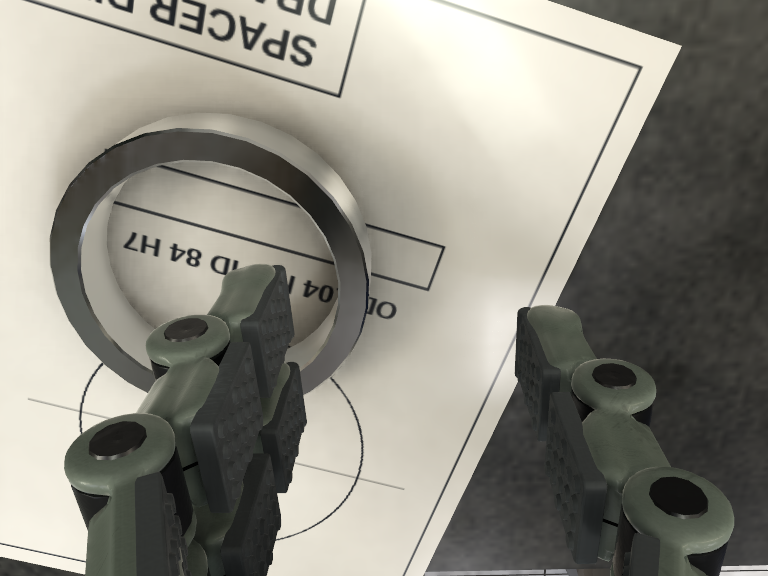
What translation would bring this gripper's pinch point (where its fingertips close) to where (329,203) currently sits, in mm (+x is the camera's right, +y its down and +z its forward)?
(-21, -43, 49)

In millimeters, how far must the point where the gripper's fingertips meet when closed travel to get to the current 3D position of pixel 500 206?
91

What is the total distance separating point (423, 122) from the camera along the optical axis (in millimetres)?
204

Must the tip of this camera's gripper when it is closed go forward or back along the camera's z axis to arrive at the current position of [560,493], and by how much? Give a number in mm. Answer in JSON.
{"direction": "back", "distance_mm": 32}

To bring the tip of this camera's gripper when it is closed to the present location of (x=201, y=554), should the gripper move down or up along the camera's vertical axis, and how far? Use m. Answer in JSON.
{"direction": "down", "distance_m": 0.027}

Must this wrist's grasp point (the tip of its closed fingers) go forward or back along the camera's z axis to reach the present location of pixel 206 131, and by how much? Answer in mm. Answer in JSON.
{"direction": "forward", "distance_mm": 40}

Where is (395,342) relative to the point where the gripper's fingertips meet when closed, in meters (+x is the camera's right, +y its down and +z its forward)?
(0.000, 0.004, 0.098)

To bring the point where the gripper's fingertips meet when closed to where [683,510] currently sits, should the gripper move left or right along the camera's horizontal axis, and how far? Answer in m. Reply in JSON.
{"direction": "right", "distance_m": 0.037}

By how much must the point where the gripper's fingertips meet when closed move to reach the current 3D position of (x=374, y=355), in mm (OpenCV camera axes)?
(-9, 9, 101)

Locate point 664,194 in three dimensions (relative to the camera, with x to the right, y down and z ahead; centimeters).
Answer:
(9.4, -3.1, 21.3)

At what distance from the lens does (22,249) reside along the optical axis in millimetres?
228

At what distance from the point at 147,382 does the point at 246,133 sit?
9.8cm

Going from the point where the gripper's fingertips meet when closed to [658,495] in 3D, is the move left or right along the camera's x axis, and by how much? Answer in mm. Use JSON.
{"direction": "right", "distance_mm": 35}

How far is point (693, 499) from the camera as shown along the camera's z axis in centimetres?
9.1

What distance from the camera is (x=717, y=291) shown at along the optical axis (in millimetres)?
230

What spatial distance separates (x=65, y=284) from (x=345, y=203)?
9.6cm

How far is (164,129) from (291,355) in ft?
0.303

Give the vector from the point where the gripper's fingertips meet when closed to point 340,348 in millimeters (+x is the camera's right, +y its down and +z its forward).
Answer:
(-20, 4, 73)

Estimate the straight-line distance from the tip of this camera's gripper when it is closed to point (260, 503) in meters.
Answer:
0.045

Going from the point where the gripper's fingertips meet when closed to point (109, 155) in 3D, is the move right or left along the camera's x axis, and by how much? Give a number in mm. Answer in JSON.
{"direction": "left", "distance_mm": 86}
